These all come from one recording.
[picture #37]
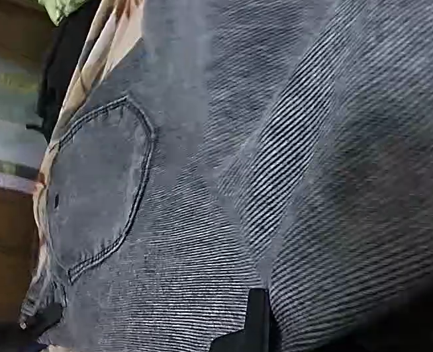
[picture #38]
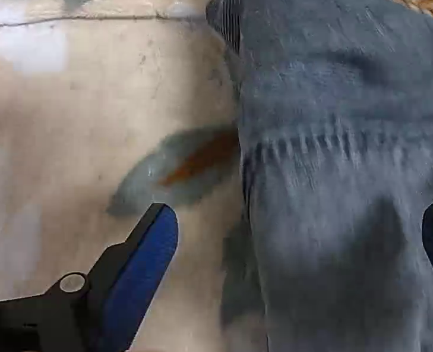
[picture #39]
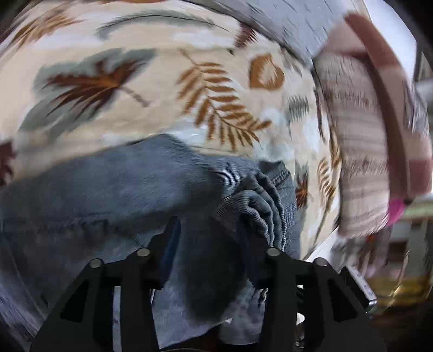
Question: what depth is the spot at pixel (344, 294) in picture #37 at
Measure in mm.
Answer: 88

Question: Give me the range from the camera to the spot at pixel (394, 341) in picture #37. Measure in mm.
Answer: 92

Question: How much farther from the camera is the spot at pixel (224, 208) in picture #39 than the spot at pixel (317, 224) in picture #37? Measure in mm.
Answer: 28

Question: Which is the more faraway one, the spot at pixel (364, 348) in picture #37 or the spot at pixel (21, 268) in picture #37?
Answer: spot at pixel (21, 268) in picture #37

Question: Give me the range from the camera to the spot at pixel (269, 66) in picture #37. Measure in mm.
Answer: 155

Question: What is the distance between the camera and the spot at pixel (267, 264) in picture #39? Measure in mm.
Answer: 71

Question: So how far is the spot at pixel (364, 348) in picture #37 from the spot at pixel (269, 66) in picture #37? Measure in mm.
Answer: 109

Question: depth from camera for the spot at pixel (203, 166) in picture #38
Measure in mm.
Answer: 168

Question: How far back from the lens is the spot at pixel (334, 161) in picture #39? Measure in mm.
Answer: 422

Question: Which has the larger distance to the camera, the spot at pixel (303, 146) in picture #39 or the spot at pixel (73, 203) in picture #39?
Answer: spot at pixel (303, 146) in picture #39

